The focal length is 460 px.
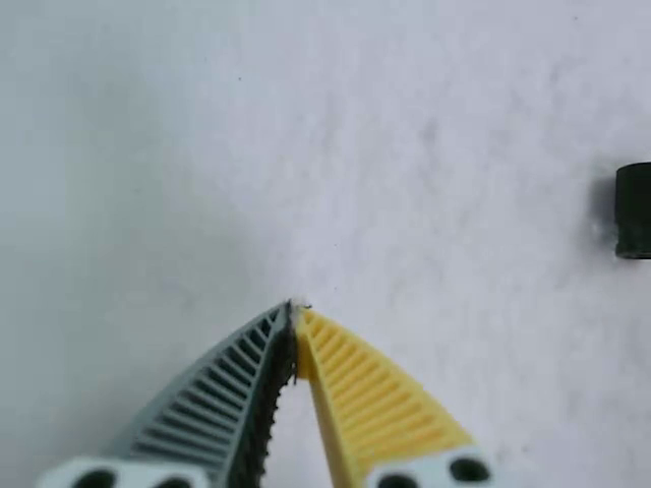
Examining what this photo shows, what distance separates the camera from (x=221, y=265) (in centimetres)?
19.0

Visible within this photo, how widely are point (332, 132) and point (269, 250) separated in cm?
5.6

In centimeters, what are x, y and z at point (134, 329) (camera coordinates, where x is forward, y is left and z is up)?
(18.9, 7.9, -3.5)

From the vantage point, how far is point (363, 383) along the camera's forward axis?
10.1 cm

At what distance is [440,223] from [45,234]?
6.64 inches

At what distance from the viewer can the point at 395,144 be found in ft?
0.622

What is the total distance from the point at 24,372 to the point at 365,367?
16.1 cm

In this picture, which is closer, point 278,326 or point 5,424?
point 278,326

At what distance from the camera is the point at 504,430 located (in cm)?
16.9

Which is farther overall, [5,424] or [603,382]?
[5,424]

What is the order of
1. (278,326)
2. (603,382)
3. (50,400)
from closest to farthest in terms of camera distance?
1. (278,326)
2. (603,382)
3. (50,400)

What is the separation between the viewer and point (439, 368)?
17.5 centimetres

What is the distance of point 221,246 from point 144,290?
0.120ft

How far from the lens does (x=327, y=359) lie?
0.369 ft

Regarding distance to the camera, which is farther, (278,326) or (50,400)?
(50,400)

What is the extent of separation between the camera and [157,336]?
188 mm

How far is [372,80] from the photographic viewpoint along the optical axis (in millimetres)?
195

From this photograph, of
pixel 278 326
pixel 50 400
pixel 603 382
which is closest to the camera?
pixel 278 326

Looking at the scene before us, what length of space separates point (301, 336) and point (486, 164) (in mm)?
109

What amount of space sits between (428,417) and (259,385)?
37mm

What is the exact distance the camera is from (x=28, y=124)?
20.9 cm

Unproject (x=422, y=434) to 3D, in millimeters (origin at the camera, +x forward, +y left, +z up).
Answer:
(85, -18, -35)

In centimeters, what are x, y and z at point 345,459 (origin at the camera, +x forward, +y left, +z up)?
(8.2, -0.3, -3.8)
